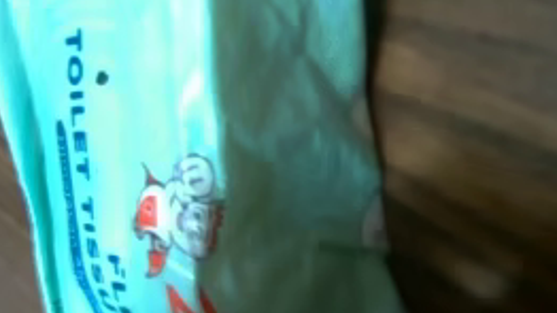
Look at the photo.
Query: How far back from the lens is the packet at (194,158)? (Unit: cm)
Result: Looking through the camera, the packet at (194,158) is about 8 cm away.
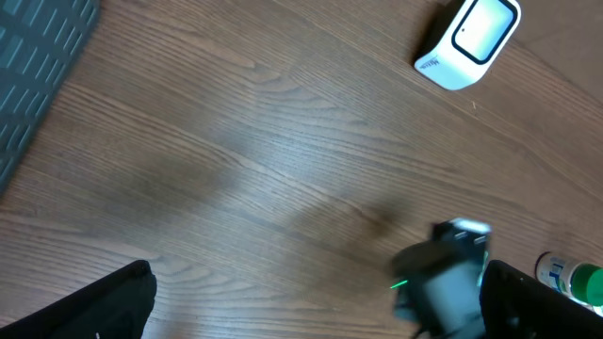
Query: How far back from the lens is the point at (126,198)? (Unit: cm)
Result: Looking through the camera, the point at (126,198) is about 38 cm away.
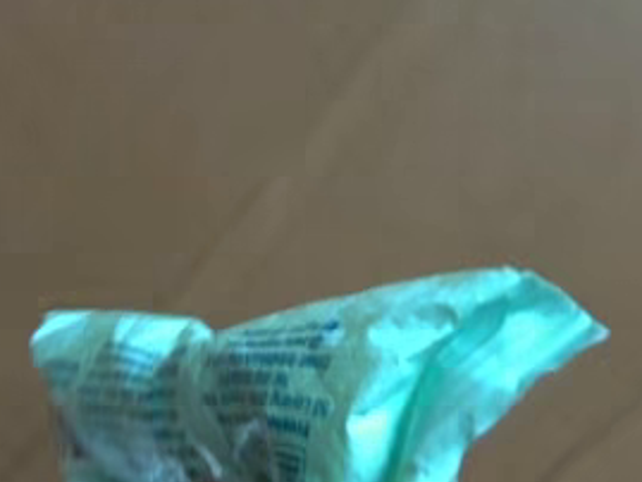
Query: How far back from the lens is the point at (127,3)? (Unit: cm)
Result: Looking through the camera, the point at (127,3) is about 25 cm away.
